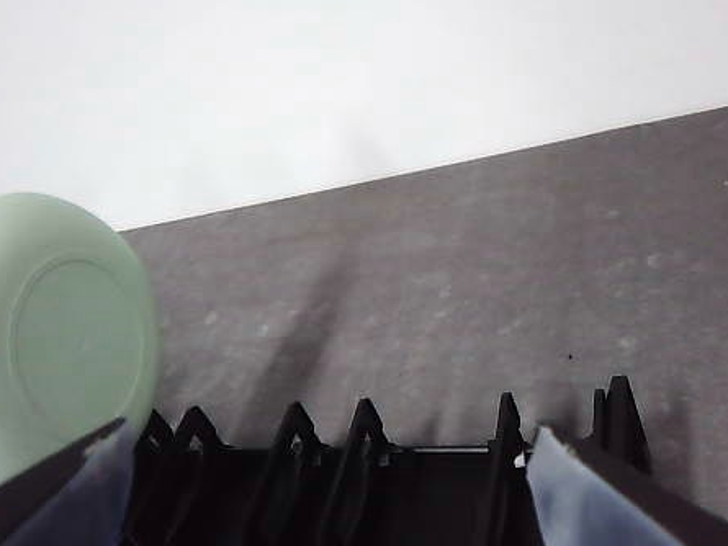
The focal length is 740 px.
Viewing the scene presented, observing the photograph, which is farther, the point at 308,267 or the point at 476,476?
the point at 308,267

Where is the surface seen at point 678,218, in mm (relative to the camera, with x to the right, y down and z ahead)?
(251, -44, 605)

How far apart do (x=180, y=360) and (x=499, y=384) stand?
33.4 cm

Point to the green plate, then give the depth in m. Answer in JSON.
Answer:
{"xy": [44, 332], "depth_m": 0.418}

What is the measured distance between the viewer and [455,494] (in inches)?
18.78

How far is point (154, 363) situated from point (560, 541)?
1.343ft

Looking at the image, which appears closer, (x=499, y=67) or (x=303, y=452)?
(x=303, y=452)

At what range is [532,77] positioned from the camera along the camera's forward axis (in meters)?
0.72

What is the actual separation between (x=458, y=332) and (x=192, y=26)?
436mm

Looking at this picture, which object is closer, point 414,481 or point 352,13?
point 414,481

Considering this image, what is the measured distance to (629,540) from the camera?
0.10m

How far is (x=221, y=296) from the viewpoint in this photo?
30.88 inches

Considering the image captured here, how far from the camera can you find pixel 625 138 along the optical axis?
0.72 meters

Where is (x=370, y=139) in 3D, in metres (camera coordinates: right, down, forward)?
(0.007, -0.147, 0.818)

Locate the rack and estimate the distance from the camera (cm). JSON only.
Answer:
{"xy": [403, 520], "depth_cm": 47.7}

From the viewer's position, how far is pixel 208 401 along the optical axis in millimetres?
662

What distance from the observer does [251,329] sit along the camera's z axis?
72.0cm

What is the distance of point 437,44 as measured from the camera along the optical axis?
726mm

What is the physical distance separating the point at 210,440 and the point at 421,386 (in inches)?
6.62
